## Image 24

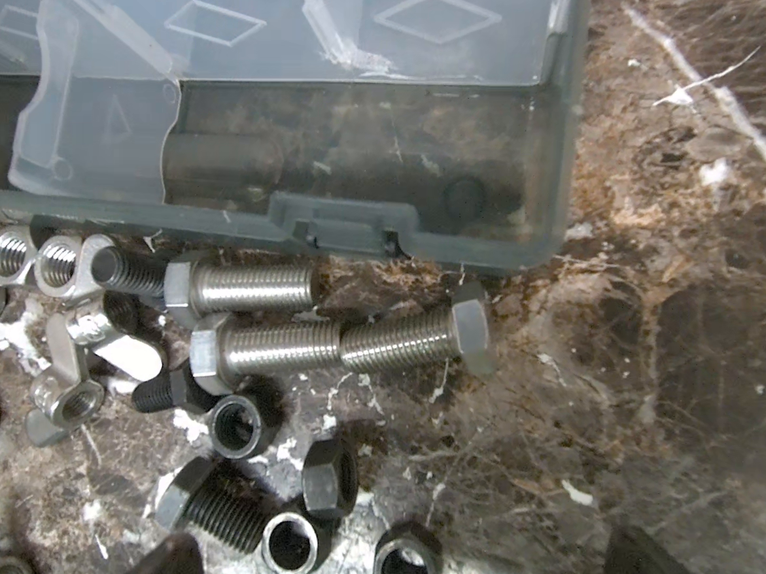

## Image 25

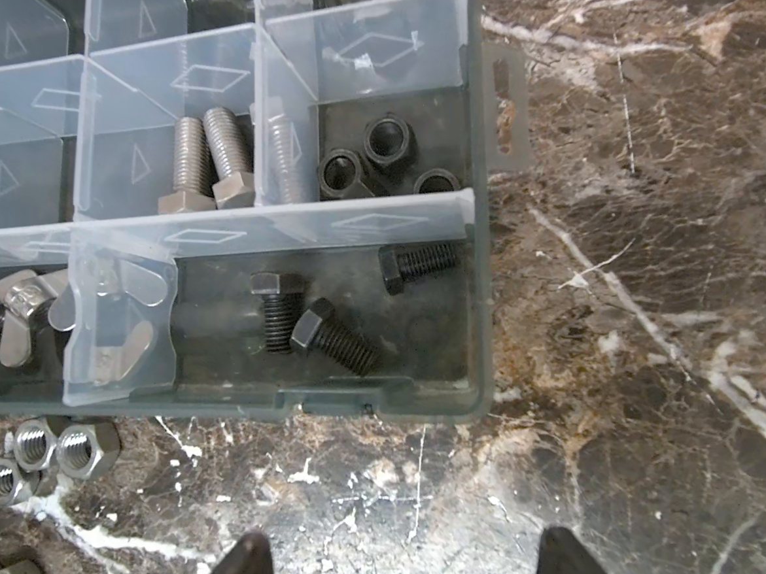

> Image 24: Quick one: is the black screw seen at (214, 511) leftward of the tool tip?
yes
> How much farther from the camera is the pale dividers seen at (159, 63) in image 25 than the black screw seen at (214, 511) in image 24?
0.9 inches
